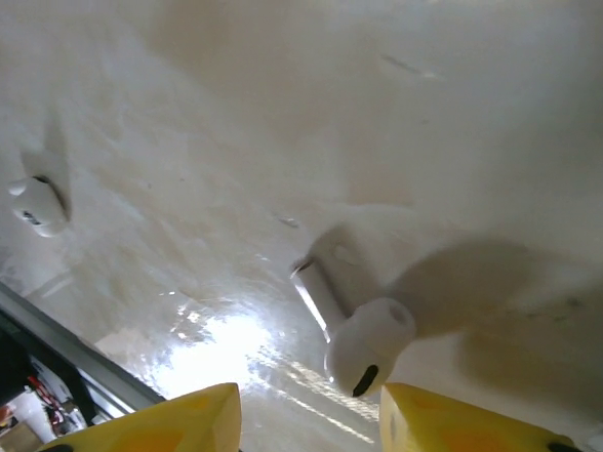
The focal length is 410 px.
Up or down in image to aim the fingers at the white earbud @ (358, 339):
up
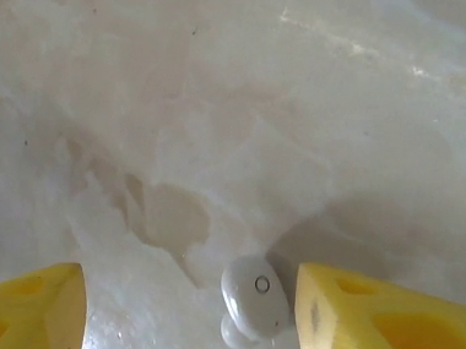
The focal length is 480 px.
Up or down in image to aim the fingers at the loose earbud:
down
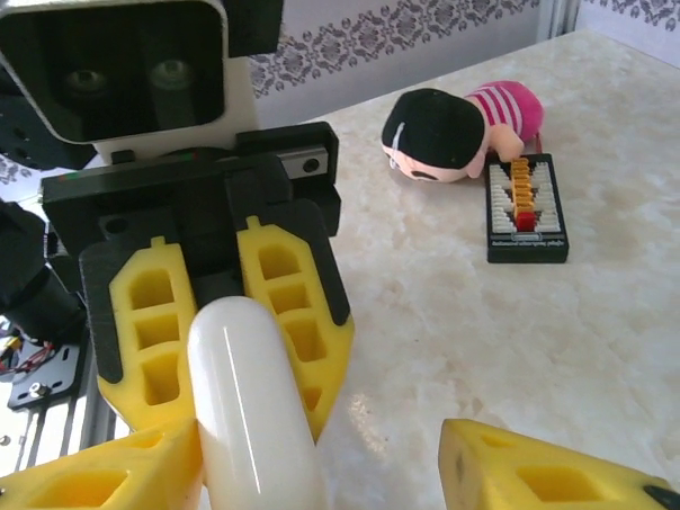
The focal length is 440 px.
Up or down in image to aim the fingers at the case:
up
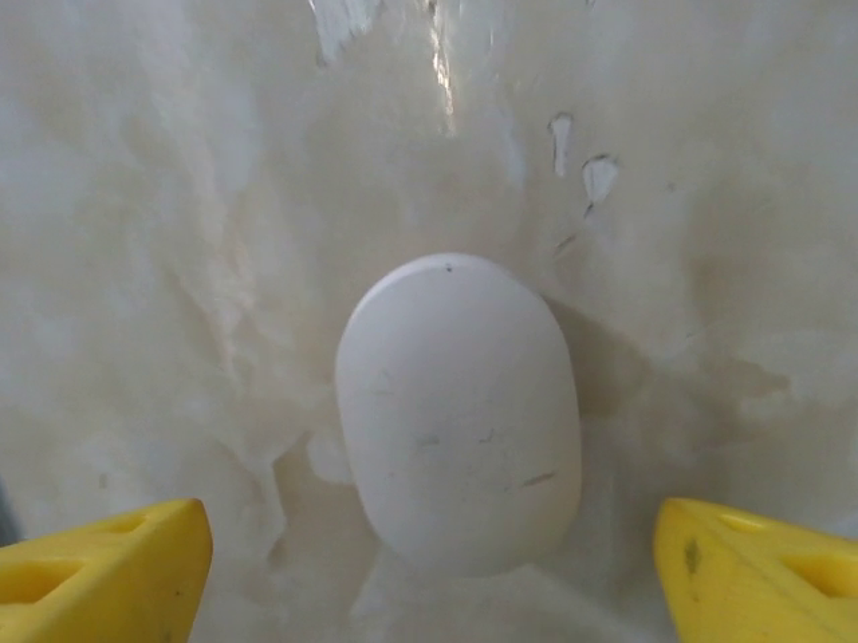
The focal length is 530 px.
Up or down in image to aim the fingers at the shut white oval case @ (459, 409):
up
